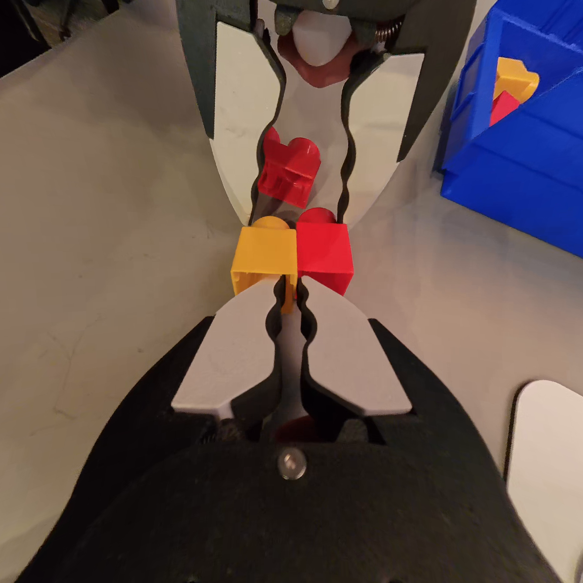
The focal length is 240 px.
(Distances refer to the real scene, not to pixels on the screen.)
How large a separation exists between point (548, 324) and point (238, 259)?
241mm

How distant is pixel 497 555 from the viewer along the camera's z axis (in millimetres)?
39

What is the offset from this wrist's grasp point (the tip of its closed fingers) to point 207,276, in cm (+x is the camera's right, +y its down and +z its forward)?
(-5.6, -0.3, 1.5)

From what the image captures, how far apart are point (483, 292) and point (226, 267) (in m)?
0.196

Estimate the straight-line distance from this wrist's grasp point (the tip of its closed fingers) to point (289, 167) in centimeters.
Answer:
7.4

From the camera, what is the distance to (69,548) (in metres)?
0.042

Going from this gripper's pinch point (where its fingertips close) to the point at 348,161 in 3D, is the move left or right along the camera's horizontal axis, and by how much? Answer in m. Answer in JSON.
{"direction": "right", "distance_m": 0.030}

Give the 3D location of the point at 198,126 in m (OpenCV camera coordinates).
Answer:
(-0.076, -0.134, 0.199)

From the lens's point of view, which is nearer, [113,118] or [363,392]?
[363,392]

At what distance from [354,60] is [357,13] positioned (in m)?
0.039

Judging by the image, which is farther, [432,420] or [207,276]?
[207,276]

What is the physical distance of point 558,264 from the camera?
0.698 feet

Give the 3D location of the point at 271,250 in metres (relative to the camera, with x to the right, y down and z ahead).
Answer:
(-0.010, -0.022, 0.129)

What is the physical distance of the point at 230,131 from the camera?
114mm

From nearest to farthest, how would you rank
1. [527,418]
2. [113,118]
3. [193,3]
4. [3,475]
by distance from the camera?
[193,3], [3,475], [527,418], [113,118]

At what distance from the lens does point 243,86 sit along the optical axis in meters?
0.101

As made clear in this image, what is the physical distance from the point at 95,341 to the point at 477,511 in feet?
0.564

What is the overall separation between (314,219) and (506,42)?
30.4cm

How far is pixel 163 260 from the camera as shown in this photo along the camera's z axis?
0.159 metres

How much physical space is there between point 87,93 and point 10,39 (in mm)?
163

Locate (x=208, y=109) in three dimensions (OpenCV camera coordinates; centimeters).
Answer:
(-3.7, -8.0, 10.8)

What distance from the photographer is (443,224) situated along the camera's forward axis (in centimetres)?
20.7

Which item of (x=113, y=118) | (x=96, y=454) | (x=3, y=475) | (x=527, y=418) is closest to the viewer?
(x=96, y=454)

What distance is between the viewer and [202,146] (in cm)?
19.3

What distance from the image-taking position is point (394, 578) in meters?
0.037

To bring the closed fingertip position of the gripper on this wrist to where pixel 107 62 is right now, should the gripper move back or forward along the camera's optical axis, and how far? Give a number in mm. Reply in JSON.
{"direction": "forward", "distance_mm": 59}

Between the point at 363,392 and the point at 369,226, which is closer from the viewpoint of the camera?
the point at 363,392
